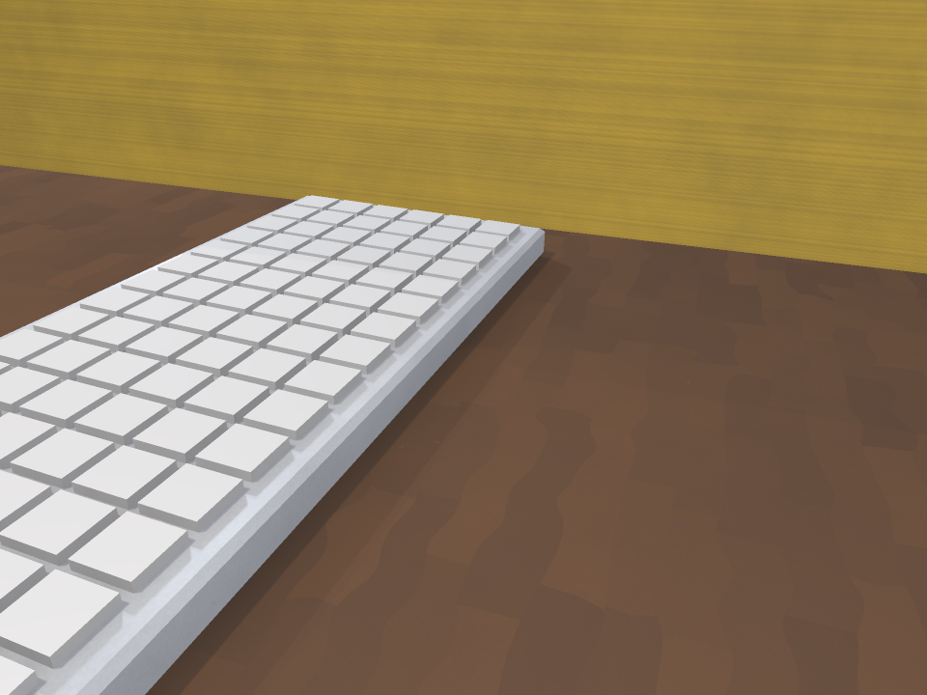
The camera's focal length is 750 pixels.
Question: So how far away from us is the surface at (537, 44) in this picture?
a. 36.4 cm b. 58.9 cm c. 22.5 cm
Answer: b.

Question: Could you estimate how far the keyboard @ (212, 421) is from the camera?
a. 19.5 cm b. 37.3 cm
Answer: a.

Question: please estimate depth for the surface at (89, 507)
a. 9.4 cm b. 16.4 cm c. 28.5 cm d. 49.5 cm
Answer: b.

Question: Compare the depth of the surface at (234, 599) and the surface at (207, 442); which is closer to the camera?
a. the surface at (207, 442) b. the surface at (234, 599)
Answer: b.

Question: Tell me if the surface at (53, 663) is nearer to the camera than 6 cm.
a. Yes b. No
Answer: b.

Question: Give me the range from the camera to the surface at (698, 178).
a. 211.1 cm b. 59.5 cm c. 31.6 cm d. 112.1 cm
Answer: b.

